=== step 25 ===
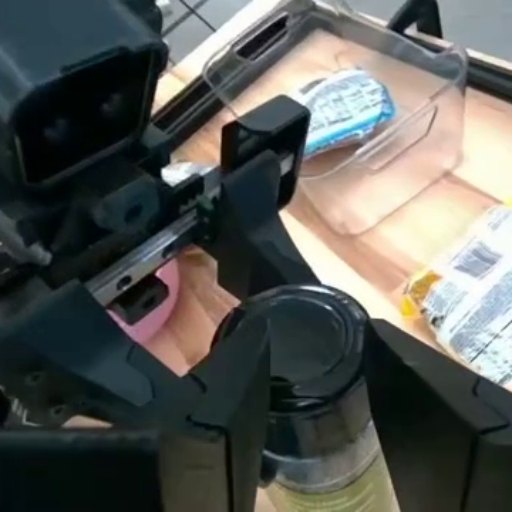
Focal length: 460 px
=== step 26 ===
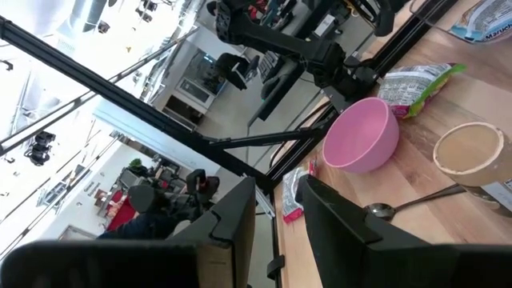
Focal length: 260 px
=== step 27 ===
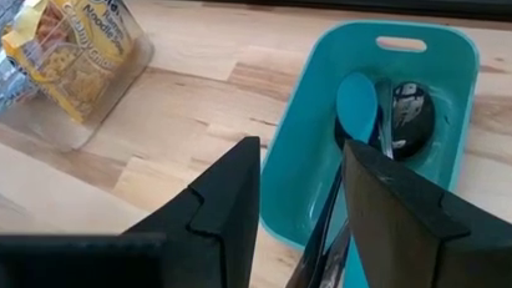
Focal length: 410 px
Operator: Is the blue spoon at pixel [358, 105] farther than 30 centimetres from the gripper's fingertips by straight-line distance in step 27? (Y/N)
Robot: N
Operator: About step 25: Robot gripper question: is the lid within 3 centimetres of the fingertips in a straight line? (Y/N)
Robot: Y
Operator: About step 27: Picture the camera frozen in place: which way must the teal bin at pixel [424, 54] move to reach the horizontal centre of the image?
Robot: left
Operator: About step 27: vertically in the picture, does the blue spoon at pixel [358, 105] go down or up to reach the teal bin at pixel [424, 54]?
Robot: up
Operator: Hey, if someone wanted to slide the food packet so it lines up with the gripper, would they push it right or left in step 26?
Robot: left
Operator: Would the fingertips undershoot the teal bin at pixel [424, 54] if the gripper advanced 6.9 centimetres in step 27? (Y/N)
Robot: Y
